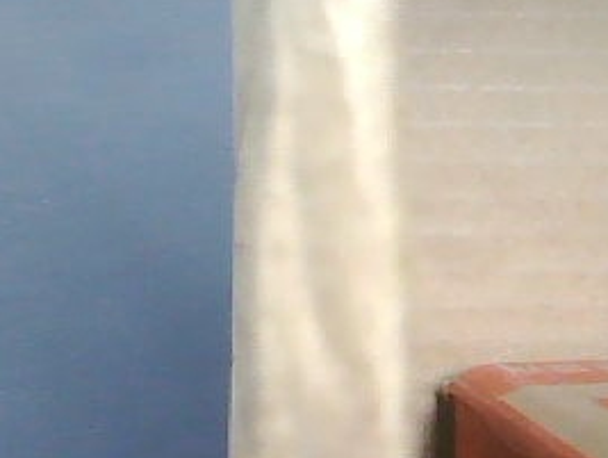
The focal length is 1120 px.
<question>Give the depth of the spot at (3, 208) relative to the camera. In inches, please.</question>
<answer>Depth: 24.5 inches.</answer>
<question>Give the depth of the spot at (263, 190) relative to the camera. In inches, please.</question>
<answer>Depth: 3.4 inches.</answer>
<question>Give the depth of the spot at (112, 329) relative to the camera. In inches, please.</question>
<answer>Depth: 22.4 inches.</answer>
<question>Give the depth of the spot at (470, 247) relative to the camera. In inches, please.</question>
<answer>Depth: 10.0 inches.</answer>
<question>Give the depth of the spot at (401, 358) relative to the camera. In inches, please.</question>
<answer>Depth: 3.3 inches.</answer>
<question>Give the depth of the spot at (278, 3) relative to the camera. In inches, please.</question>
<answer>Depth: 3.4 inches.</answer>
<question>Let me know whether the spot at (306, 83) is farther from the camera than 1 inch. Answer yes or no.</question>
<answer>yes</answer>
